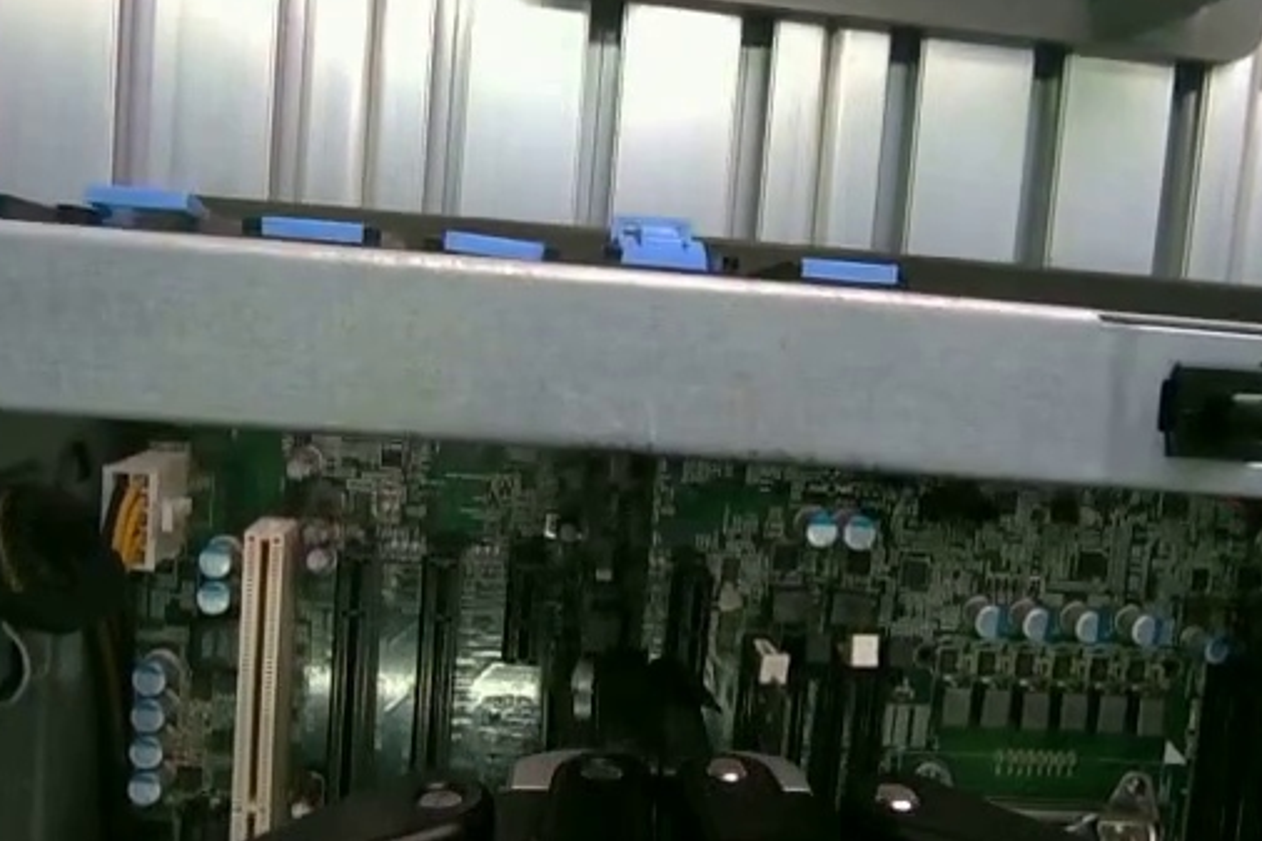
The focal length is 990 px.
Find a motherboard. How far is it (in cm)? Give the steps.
Location: (996, 640)
Endpoints: (137, 641), (1227, 653)
Size in pixels = √((1227 − 137)² + (653 − 641)²) = 1090 px
True size ≈ 27.5 cm
Distance from the camera = focal length × true size / size in pixels = 990 × 27.5 / 1090 = 25.0 cm
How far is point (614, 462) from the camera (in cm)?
24.3
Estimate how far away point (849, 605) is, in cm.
24.5
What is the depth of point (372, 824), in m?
0.10
